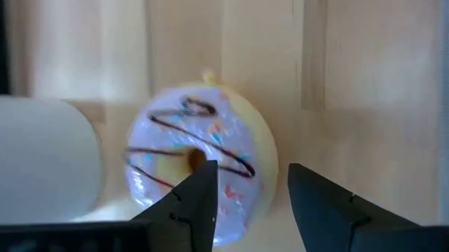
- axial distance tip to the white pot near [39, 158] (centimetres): 4
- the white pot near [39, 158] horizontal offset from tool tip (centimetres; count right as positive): -13
